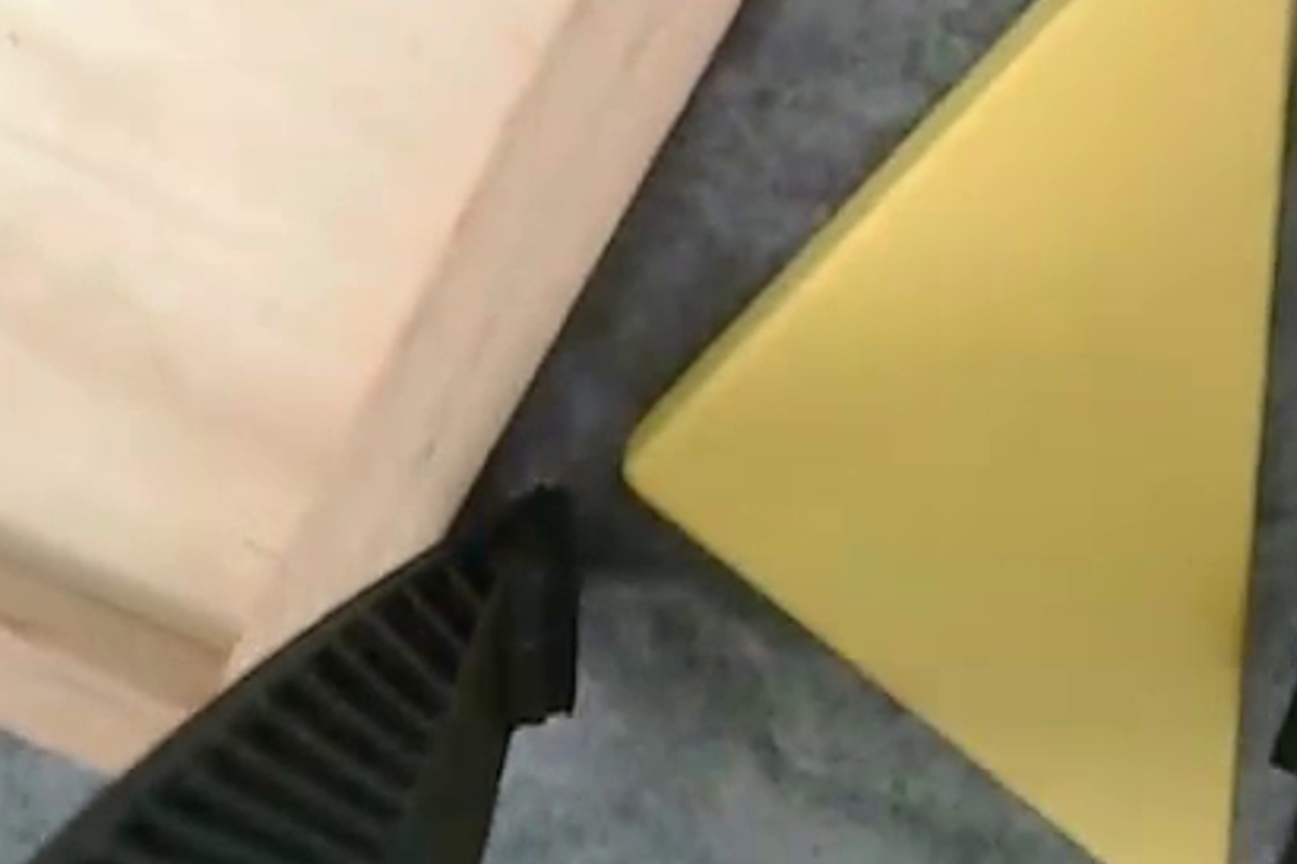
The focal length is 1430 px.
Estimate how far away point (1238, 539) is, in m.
0.13
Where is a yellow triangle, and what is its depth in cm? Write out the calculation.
Position in the image: (969, 441)
Edge pixels: (743, 315), (1263, 355)
Apparent size = √((1263 − 743)² + (355 − 315)²) = 522 px
Actual size ≈ 4.4 cm
Distance from the camera = focal length × actual size / apparent size = 1430 × 4.4 / 522 = 12.1 cm
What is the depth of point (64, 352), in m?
0.13
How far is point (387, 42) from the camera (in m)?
0.12
